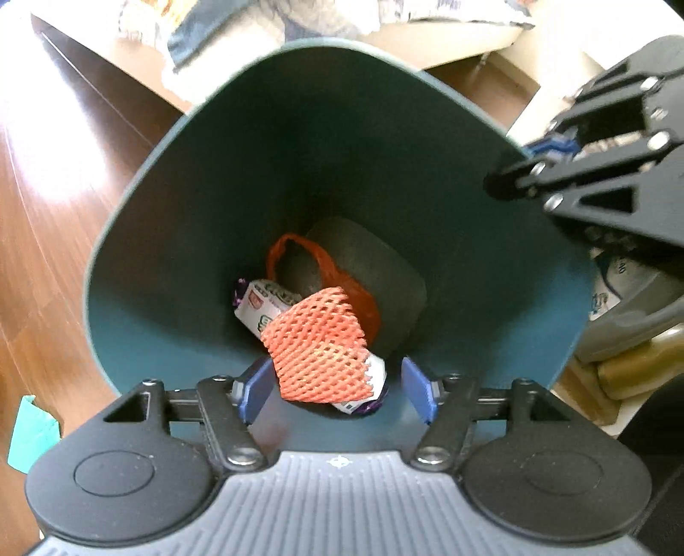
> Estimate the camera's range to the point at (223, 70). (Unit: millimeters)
The point at (223, 70) sits 219 mm from the camera.
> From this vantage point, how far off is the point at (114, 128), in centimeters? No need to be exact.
From the lens, the point at (114, 128) is about 48 cm away.
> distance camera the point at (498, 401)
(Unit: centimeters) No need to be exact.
The range from the camera to the point at (498, 401) is 8 cm.
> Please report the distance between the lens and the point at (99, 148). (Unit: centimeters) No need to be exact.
The camera is separated from the point at (99, 148) by 46 cm.
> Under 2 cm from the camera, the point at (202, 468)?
No.
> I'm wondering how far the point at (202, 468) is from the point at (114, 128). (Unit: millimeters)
Measured in 3D, the distance from the point at (114, 128) to the point at (202, 468) is 729 mm.
